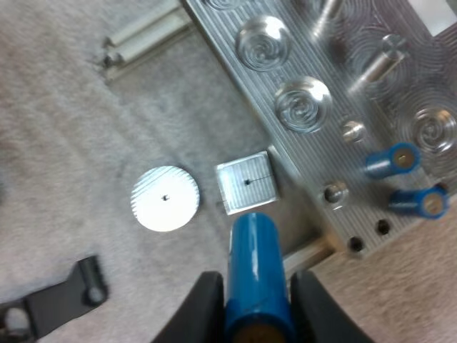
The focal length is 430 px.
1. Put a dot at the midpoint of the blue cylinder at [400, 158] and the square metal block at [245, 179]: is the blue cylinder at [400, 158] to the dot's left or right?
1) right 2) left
1
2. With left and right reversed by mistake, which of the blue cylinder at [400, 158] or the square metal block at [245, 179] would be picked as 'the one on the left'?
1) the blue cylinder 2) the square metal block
1
